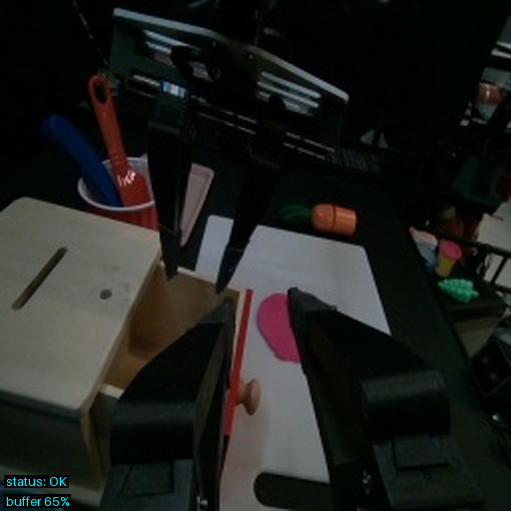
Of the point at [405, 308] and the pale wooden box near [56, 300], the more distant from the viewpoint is the point at [405, 308].
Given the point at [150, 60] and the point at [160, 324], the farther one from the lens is the point at [160, 324].
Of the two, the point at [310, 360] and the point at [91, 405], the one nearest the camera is the point at [310, 360].
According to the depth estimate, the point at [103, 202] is 32 cm from the camera.
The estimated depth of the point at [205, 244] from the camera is 44 cm.
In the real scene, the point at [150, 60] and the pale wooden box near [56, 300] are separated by 14 cm, point to point.
